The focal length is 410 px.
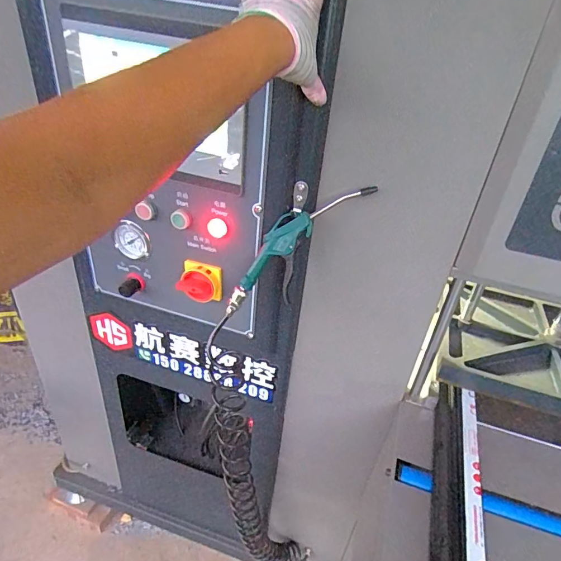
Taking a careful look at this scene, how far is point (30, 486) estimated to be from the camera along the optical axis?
153.5 cm

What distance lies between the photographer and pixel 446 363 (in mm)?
713

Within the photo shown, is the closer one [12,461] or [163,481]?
[163,481]

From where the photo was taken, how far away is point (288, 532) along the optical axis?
1150 millimetres

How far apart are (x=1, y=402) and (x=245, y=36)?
2027 millimetres

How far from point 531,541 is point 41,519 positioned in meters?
1.550

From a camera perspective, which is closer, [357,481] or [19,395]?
[357,481]

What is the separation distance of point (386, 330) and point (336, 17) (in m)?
0.491

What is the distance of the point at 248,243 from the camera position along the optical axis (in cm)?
67.0

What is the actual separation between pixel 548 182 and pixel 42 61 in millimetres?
791

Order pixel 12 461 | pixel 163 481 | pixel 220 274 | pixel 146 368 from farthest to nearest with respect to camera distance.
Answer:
pixel 12 461 → pixel 163 481 → pixel 146 368 → pixel 220 274

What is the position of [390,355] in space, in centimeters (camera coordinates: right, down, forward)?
(20.5, 14.0, 75.9)

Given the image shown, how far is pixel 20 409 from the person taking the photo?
71.51 inches

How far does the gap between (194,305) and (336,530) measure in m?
0.782

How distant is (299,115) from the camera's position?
55.9 centimetres

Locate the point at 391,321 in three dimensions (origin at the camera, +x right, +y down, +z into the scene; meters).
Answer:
(0.202, 0.074, 0.736)

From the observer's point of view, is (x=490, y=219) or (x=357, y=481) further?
(x=357, y=481)

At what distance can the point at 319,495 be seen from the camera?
3.467ft

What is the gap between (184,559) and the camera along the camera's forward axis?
137.3 centimetres

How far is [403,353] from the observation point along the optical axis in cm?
75.1

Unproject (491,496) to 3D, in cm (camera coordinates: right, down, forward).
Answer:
(32.6, 33.2, 61.5)

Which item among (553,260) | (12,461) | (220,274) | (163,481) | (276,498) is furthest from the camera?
(12,461)
